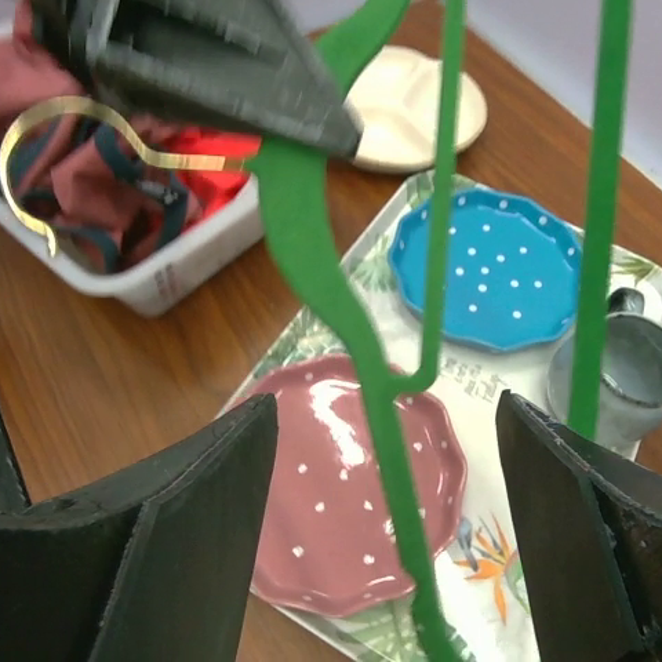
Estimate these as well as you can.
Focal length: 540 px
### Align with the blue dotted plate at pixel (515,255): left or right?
right

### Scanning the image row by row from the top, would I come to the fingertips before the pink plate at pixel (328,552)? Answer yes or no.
yes

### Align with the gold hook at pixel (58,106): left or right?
left

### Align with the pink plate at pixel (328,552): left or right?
left

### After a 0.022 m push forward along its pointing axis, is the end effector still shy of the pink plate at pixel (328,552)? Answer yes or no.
yes

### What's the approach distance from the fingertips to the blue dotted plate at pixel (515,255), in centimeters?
33.0 cm

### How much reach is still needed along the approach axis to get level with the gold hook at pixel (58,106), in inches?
12.7 in

